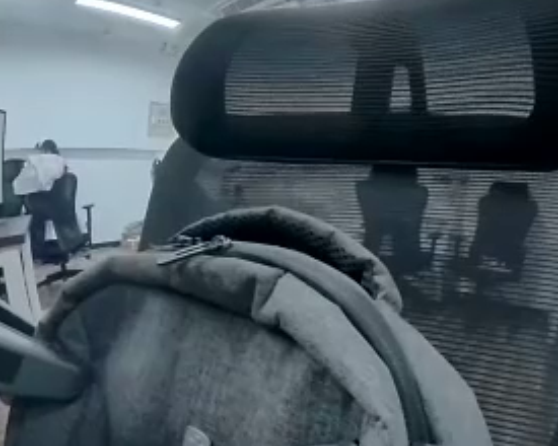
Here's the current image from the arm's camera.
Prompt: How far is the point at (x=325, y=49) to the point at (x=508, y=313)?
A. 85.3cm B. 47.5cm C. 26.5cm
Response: C.

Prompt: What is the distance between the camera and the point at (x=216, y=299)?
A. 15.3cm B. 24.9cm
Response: A.

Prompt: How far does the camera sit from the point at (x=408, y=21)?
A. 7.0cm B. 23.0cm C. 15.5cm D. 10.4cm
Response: B.

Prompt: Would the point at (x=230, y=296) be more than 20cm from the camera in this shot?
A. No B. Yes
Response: A.

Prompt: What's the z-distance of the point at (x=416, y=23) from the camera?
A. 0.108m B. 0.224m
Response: B.

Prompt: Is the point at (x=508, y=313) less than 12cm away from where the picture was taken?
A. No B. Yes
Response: A.

